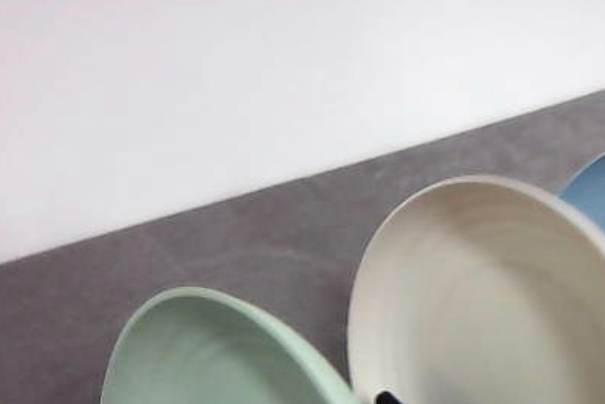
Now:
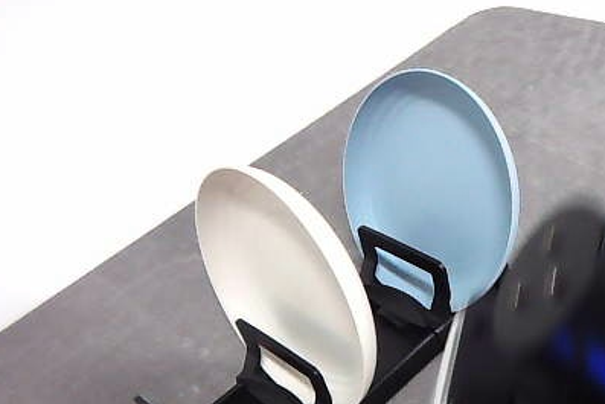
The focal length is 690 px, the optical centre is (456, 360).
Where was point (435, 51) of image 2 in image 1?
[588, 105]
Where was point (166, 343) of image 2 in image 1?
hidden
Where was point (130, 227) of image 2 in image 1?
[203, 188]
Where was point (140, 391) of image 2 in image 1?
out of view
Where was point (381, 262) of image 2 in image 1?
hidden
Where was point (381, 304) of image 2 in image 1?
out of view
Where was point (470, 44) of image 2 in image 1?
out of view
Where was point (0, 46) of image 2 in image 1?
out of view
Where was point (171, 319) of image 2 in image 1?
hidden
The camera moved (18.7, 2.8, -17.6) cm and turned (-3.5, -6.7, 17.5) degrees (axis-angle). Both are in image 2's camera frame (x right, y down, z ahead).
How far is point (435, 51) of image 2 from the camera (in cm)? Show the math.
Match in image 1: (588, 105)
Lens distortion: small
With the camera's turn undone = (588, 105) rotated by (3.5, 6.7, -17.5) degrees = (583, 8)
Parallax in x = 583 - 435 = 148 px
Pixels from centre = 583 - 456 = 127 px
Depth = (focal length · move right - pixels from centre · move ahead) / parallax = (690 · 18.7 - 127 · (-17.6)) / 148 = (12903 - (-2235.2)) / 148 = 15138.2 / 148 = 102.3 cm
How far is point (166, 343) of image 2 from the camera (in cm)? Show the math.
Match in image 1: hidden, so can't triangulate
Depth by eye ≈ 68.6 cm
